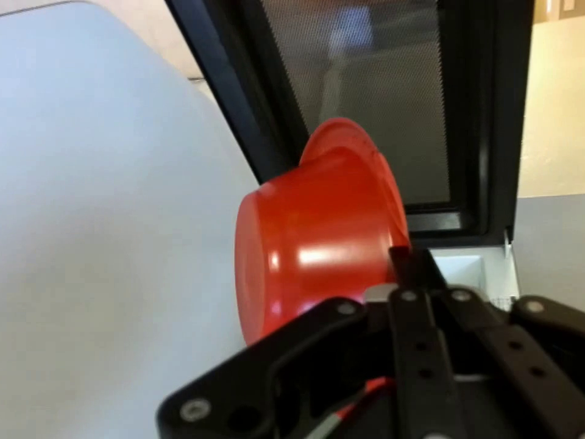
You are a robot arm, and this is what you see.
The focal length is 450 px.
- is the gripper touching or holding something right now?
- Yes, looks like it.
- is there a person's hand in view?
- No, there's no hand visible in the photo.
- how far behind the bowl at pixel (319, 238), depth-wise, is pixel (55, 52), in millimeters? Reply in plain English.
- Pixel (55, 52) is 121 millimetres farther back.
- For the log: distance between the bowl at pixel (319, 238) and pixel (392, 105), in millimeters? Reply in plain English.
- Estimated: 295 millimetres.
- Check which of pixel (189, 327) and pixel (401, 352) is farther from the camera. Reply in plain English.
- Pixel (189, 327) sits farther back.
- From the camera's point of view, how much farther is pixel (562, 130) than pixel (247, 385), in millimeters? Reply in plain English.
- Depth difference is 665 millimetres.
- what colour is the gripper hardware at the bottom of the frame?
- The gripper is black.
